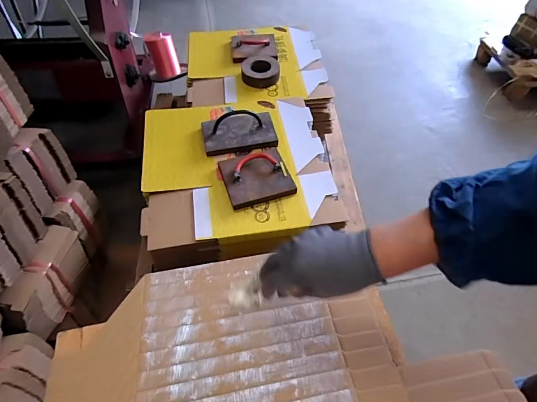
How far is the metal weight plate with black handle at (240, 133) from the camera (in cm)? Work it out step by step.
Edges: (203, 137), (274, 126)
Real size: about 23.8 cm
Size in pixels = sqrt((274 - 203)^2 + (137 - 126)^2) = 72 px
Focal length: about 340 px
Distance from the camera = focal length * real size / size in pixels = 340 * 23.8 / 72 = 112.4 cm
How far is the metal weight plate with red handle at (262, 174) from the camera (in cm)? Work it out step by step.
Edges: (224, 187), (286, 169)
Real size: about 19.6 cm
Size in pixels = sqrt((286 - 224)^2 + (187 - 169)^2) = 65 px
Distance from the camera = focal length * real size / size in pixels = 340 * 19.6 / 65 = 102.5 cm
